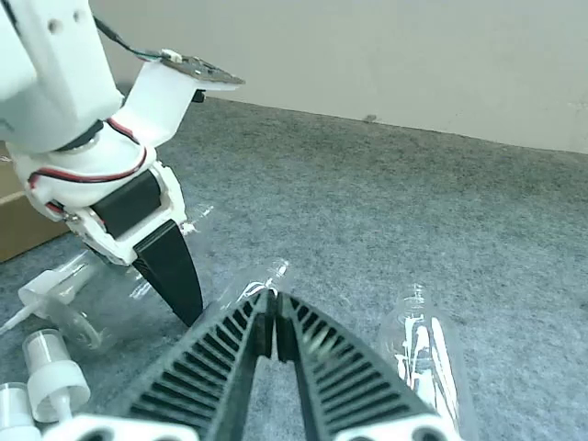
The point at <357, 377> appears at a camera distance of 8.8cm.
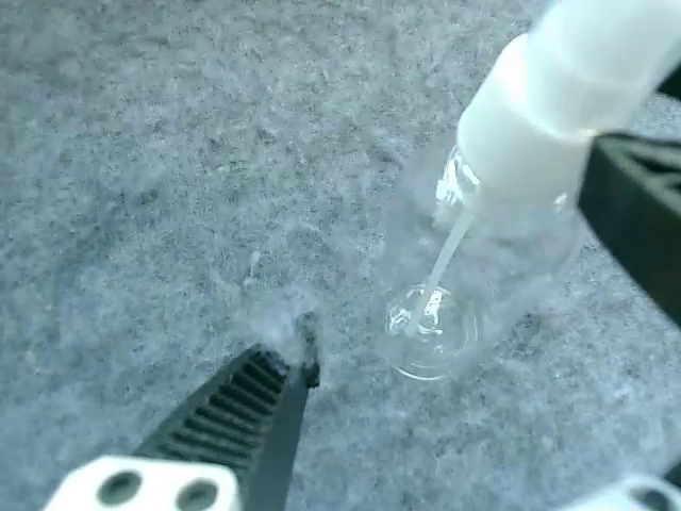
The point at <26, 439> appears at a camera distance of 14.6cm.
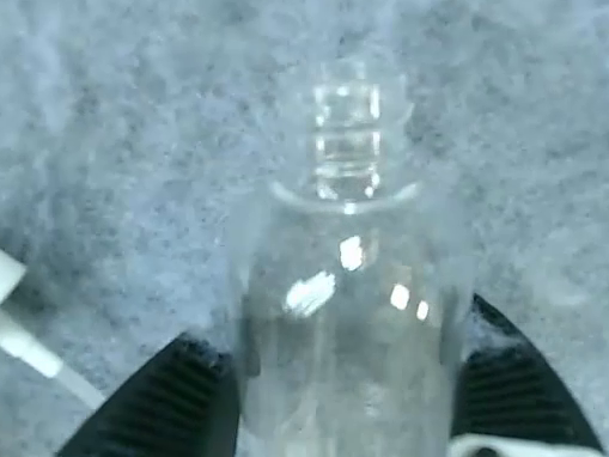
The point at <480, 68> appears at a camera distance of 9.0cm.
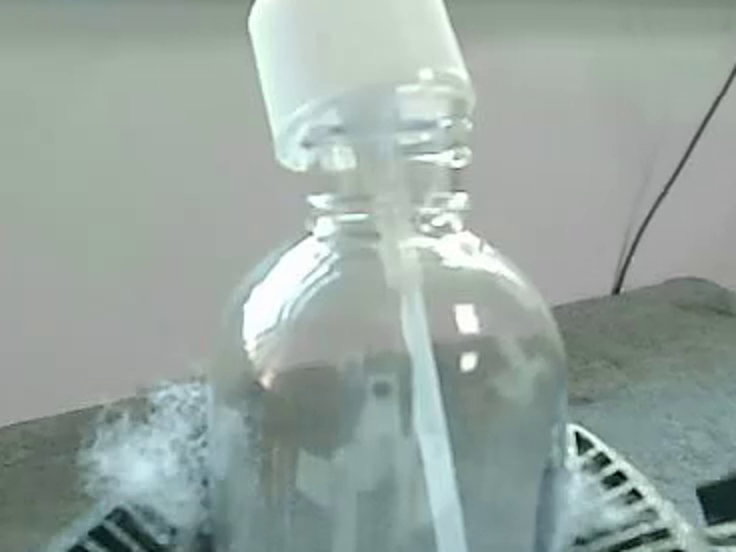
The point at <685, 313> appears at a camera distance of 69.0cm.
